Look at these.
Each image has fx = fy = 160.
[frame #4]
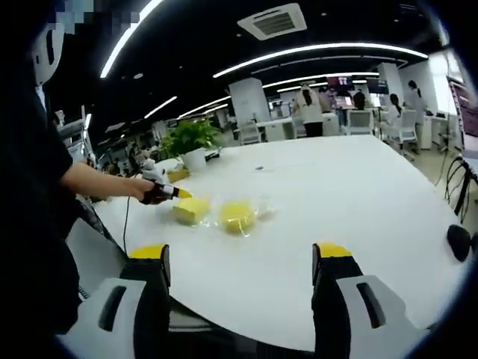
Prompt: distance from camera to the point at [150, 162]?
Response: 0.46 m

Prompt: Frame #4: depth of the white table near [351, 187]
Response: 0.36 m

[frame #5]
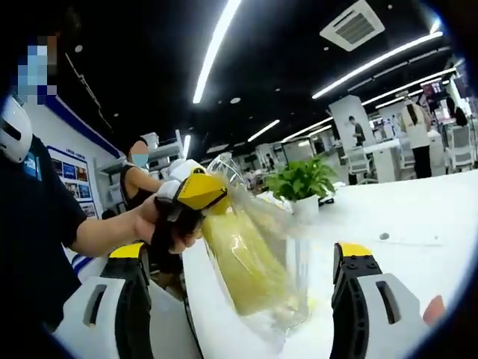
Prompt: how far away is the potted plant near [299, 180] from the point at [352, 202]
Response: 0.36 m

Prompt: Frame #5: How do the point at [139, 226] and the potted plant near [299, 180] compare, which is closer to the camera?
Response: the point at [139, 226]

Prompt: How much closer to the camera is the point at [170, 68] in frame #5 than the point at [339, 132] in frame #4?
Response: 0.69 m

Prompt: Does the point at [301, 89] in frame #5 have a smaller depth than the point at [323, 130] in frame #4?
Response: nope

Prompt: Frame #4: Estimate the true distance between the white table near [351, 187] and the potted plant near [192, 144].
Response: 0.81 m

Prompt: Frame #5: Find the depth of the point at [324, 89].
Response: 3.16 m

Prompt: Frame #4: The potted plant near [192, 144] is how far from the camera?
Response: 0.88 m

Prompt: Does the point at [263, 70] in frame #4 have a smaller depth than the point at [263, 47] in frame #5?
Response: nope

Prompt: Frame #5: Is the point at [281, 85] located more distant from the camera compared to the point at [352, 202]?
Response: yep

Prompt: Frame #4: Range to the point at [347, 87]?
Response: 2.26 m

